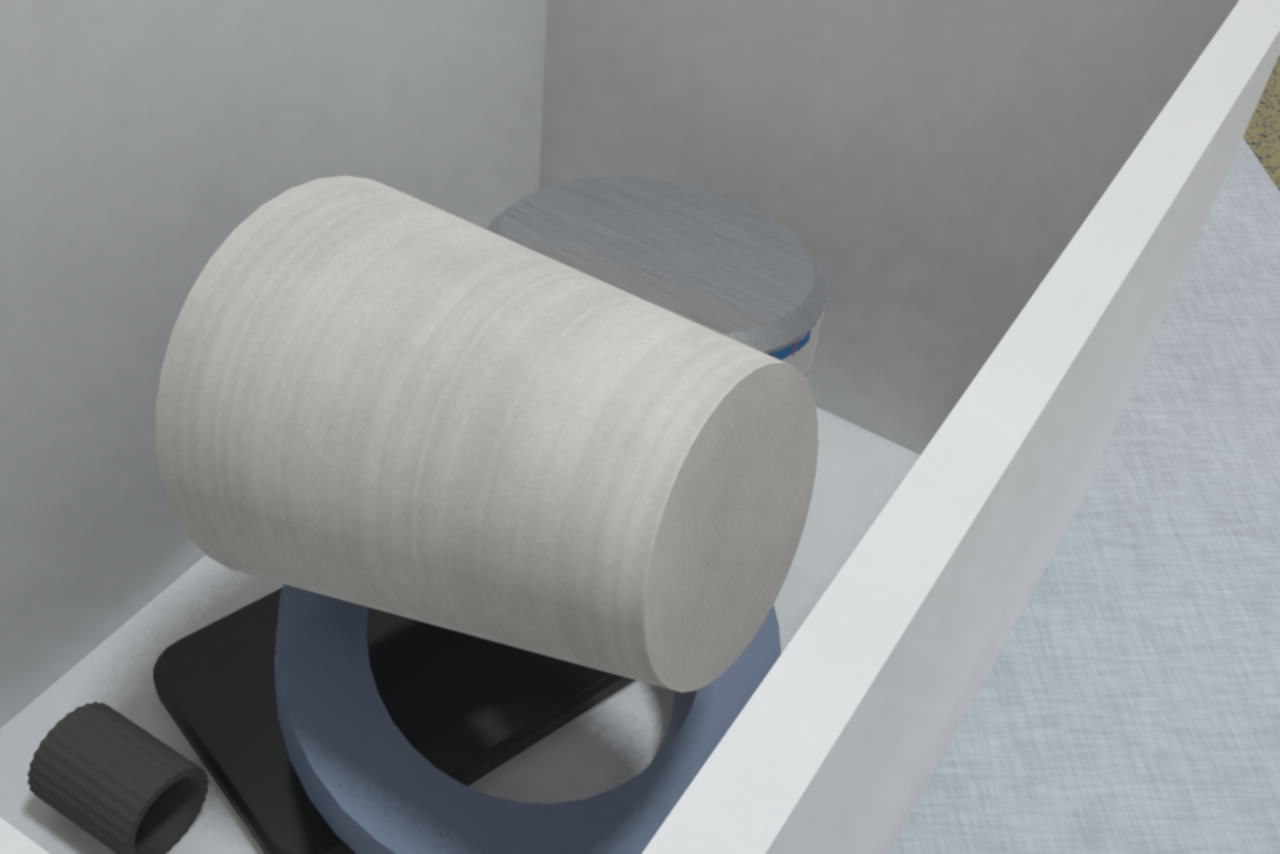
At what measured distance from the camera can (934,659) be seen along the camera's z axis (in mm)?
211

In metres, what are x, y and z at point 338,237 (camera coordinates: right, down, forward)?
(-0.054, -0.034, 0.252)

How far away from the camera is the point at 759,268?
1.106 ft

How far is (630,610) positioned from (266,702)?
147mm

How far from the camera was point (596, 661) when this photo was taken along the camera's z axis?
23.5 centimetres

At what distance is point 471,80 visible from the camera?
1.268ft

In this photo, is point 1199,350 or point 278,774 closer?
point 278,774

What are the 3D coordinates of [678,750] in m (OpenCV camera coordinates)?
(0.008, 0.071, 0.307)

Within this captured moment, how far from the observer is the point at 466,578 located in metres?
0.233

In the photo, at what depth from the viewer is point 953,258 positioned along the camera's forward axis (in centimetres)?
37.8

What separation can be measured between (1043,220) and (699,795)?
25.2 cm

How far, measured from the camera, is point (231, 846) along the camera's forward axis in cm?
31.4

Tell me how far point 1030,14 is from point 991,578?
15.5 cm

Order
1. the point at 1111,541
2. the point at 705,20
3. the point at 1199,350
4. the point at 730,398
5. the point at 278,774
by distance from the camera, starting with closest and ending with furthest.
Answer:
the point at 730,398 < the point at 278,774 < the point at 705,20 < the point at 1111,541 < the point at 1199,350

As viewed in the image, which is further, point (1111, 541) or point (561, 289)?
point (1111, 541)

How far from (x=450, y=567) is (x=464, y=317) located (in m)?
0.042

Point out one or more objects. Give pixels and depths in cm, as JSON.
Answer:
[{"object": "cap", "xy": [117, 781], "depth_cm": 29.7}]

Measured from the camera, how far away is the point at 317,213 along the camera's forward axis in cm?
25.8
